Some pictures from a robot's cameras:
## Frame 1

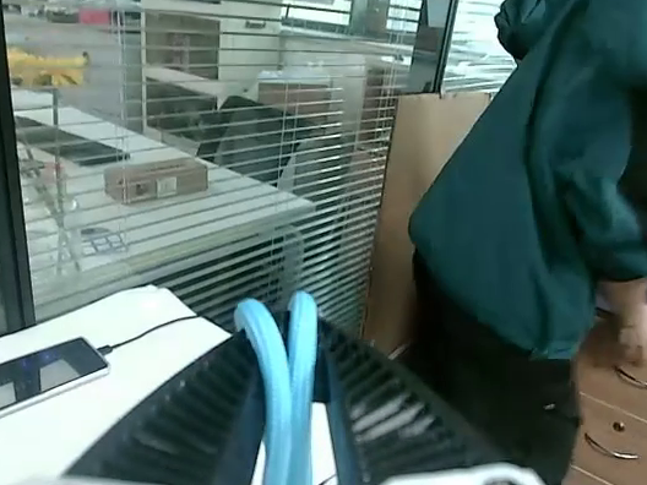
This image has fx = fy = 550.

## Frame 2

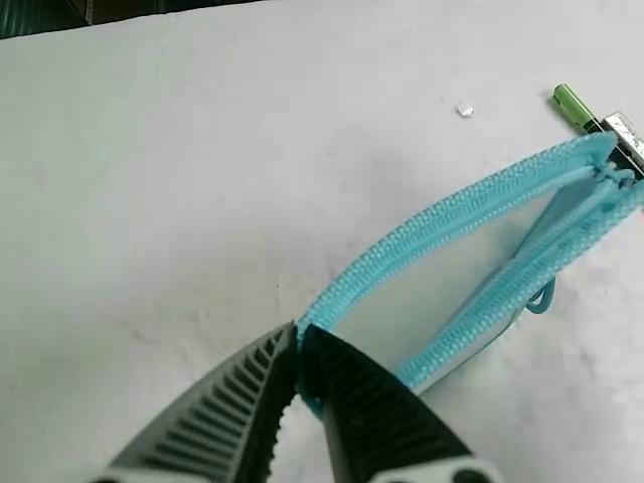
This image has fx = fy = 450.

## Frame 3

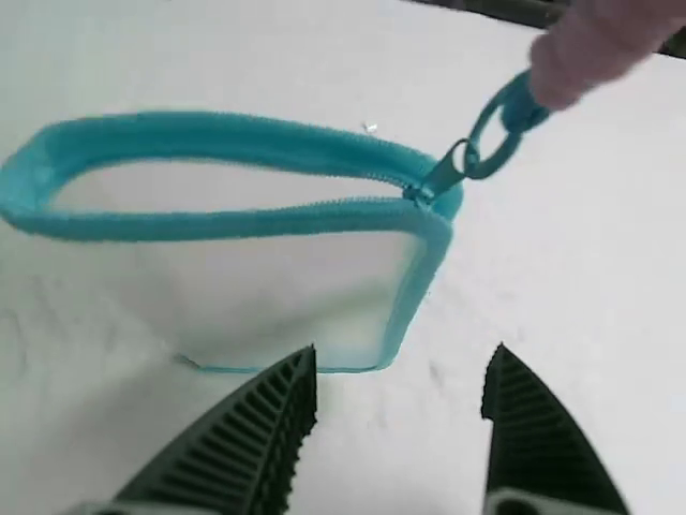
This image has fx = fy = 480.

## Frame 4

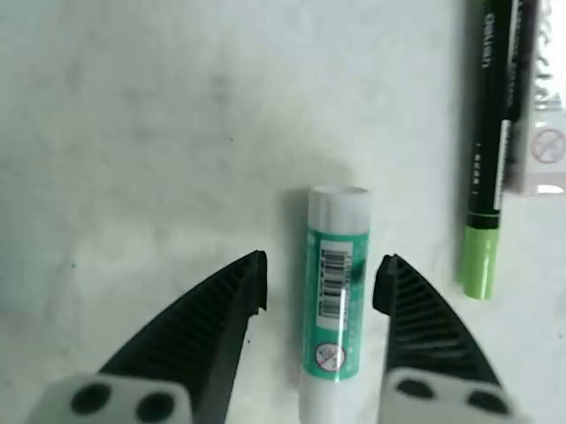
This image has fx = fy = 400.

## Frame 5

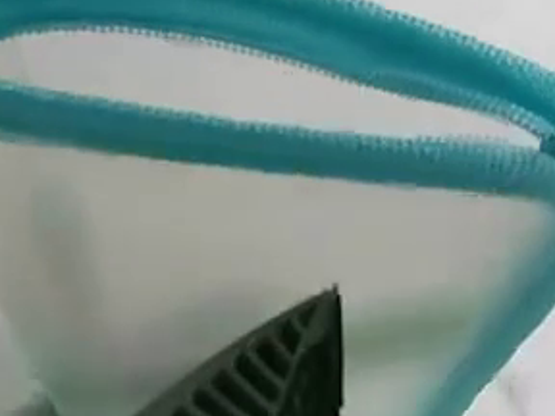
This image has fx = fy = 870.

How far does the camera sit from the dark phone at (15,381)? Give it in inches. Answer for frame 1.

Around 23.5 inches.

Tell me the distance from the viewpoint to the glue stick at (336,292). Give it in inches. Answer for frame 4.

Maybe 5.1 inches.

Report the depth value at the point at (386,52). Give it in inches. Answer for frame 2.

It's 14.7 inches away.

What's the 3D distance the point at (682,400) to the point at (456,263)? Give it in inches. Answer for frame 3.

Roughly 8.5 inches in a straight line.

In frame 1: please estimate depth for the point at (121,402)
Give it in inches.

About 23.2 inches from the camera.

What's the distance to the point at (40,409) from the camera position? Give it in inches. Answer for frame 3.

Its depth is about 11.0 inches.

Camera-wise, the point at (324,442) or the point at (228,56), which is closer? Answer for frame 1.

the point at (324,442)

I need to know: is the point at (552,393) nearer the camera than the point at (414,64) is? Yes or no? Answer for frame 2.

yes

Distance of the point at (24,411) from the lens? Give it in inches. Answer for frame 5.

Around 12.5 inches.

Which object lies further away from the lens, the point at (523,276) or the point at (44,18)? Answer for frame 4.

The point at (523,276), it's more distant.

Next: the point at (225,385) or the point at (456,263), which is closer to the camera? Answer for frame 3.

The point at (225,385) sits closer.

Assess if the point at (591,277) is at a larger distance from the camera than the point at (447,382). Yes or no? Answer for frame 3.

yes

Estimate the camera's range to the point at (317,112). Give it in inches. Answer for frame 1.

The point at (317,112) sits about 41.8 inches away.

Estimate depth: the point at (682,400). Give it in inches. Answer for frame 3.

15.5 inches, roughly.

